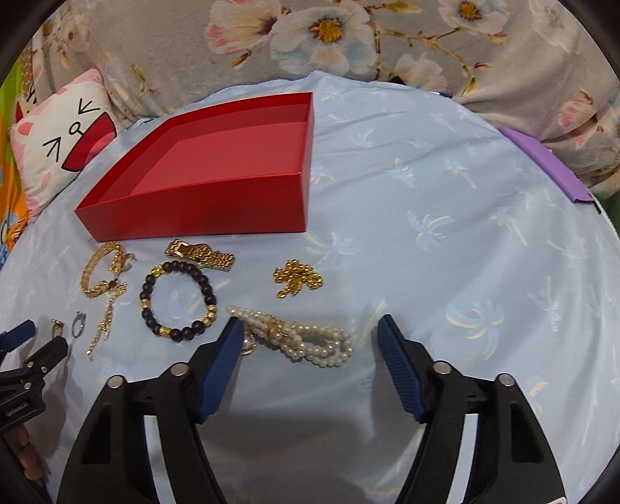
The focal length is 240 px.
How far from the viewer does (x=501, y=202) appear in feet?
0.631

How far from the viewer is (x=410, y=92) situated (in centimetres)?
33.8

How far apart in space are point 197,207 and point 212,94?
19.91 inches

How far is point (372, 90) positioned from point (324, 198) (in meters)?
0.318

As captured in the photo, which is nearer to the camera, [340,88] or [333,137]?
[333,137]

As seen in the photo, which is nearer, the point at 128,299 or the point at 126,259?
the point at 128,299

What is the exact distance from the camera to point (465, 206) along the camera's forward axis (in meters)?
0.192

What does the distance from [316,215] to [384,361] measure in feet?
0.390

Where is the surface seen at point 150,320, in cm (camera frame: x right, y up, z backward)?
(-10.5, -3.9, -12.8)

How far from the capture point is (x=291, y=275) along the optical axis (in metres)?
0.151

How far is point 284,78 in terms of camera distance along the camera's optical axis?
42.9 centimetres

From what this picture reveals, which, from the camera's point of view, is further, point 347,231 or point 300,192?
point 347,231

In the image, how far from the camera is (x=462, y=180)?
219 millimetres

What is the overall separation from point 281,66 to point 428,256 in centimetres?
51.7

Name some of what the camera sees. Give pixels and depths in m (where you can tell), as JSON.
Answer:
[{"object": "gold watch band", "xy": [202, 254]}, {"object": "pearl bracelet", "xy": [310, 341]}, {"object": "floral blanket", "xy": [349, 47]}, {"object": "dark bead bracelet", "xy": [178, 299]}, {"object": "empty red box", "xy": [194, 209], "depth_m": 0.156}]

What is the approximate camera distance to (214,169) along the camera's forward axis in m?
0.248

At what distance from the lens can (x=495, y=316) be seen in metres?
0.120

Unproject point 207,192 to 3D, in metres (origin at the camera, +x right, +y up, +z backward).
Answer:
(-0.069, 0.045, -0.144)
